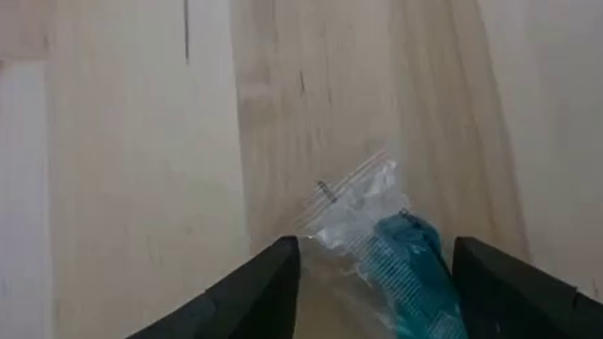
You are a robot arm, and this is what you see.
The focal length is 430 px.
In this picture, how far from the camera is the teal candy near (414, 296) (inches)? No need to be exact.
4 inches.
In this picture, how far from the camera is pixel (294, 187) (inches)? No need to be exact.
4 inches.
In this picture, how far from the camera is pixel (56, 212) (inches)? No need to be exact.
4 inches.
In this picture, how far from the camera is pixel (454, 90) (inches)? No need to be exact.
5 inches.
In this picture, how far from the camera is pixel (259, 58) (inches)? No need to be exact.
5 inches.
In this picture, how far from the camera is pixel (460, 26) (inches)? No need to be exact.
5 inches.
